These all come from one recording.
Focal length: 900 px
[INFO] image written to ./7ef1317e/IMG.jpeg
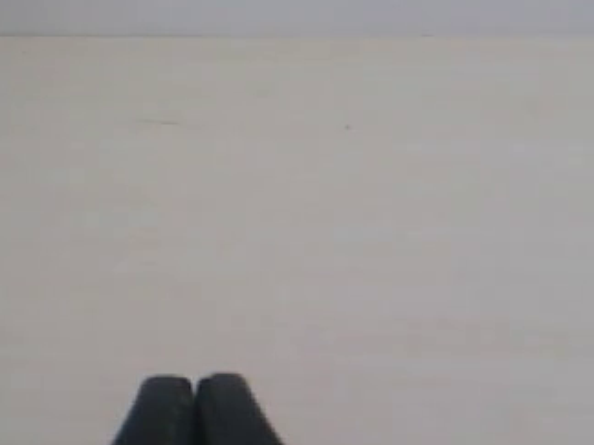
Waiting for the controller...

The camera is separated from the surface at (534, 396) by 0.384m.
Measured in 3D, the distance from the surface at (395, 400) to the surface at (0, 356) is 0.167m.
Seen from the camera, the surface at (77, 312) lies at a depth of 0.408m.
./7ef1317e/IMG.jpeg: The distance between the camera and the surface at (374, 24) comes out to 0.685m.
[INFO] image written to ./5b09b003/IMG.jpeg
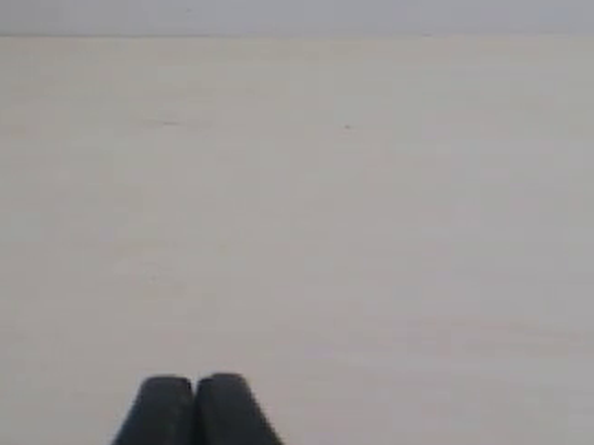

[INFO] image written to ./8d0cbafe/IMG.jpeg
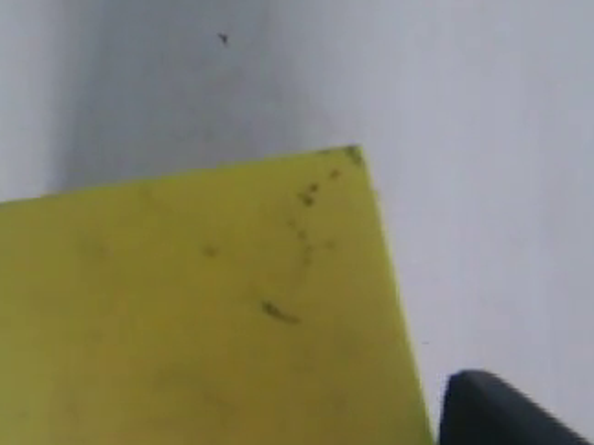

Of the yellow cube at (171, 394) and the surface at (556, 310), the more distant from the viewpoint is the surface at (556, 310).
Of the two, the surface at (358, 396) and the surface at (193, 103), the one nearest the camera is the surface at (358, 396).
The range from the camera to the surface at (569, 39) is 0.285m.
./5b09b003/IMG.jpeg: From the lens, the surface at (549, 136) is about 0.571m away.
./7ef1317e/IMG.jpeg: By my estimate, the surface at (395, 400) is 0.377m from the camera.
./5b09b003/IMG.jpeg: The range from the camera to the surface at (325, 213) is 0.487m.
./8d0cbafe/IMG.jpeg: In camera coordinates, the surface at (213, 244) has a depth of 0.115m.
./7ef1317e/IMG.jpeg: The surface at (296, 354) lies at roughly 0.395m from the camera.
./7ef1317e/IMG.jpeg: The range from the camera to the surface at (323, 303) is 0.425m.
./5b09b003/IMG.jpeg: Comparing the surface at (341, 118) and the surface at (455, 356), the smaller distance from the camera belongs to the surface at (455, 356).
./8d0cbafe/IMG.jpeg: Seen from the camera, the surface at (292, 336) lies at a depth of 0.114m.
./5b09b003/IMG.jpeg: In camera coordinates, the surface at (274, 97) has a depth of 0.599m.
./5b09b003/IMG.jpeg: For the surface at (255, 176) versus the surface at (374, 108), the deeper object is the surface at (374, 108).
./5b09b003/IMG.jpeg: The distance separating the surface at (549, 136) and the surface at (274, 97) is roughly 0.171m.
